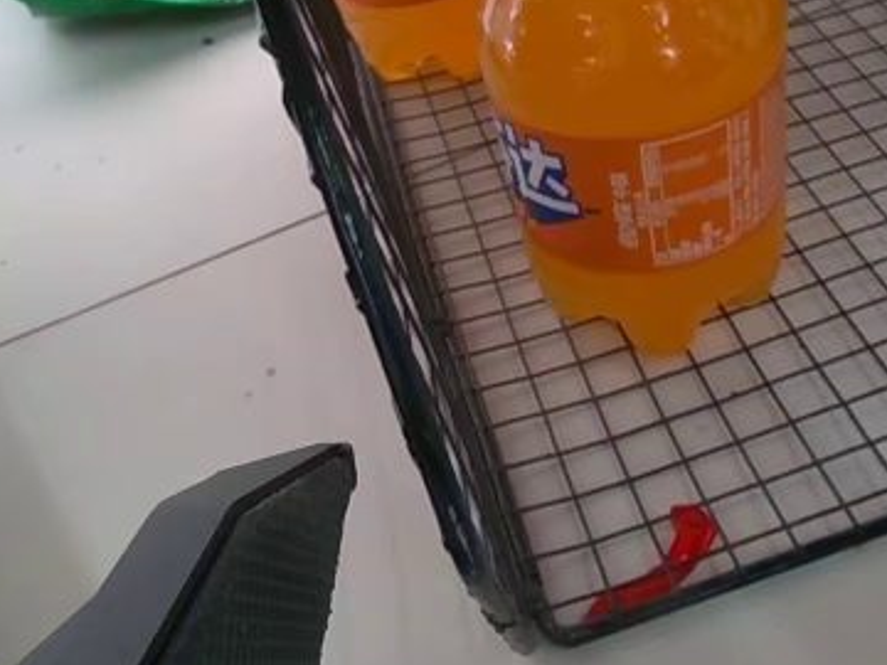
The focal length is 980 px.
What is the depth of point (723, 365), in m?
0.23
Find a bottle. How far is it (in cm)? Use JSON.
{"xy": [631, 13], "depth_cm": 17.3}
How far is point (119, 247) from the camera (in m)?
0.29
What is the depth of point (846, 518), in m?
0.20
